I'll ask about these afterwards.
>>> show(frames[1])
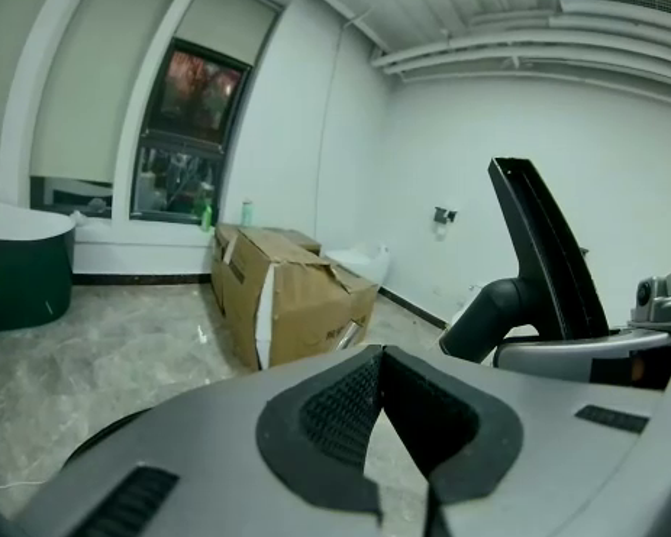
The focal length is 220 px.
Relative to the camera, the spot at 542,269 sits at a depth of 0.1 metres.
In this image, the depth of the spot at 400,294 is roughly 2.2 metres.
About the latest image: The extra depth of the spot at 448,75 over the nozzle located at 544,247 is 1.4 metres.
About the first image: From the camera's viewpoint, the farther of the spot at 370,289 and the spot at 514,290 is the spot at 370,289.
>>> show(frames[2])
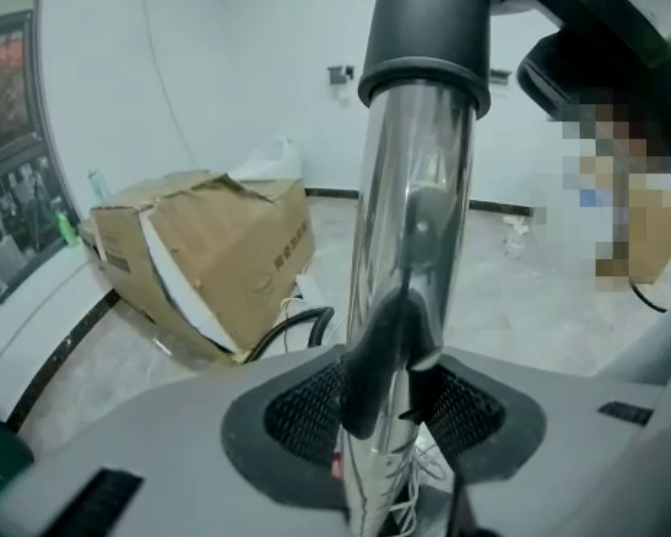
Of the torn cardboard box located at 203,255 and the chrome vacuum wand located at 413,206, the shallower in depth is the chrome vacuum wand.
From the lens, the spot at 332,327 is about 0.9 metres away.
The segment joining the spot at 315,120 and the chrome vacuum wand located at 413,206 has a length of 1.9 metres.
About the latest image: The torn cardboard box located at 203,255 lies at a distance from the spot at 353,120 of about 1.5 metres.
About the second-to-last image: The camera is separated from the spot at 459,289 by 1.8 metres.
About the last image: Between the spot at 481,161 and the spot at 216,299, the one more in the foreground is the spot at 216,299.
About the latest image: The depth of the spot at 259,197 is 0.8 metres.
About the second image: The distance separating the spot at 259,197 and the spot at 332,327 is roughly 0.6 metres.
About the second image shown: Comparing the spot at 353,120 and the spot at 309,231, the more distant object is the spot at 353,120.
